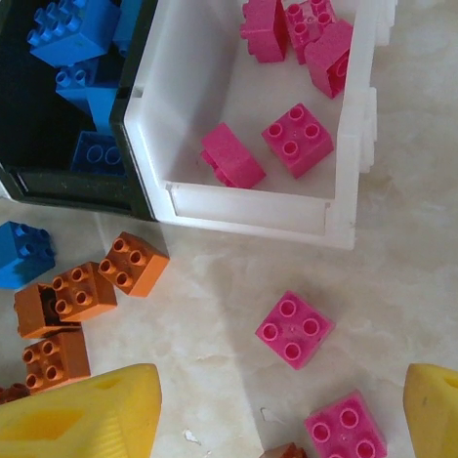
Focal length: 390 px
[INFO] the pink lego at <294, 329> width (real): 32mm
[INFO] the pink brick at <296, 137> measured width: 31mm
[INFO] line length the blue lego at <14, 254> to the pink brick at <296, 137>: 205mm
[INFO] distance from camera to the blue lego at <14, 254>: 258mm
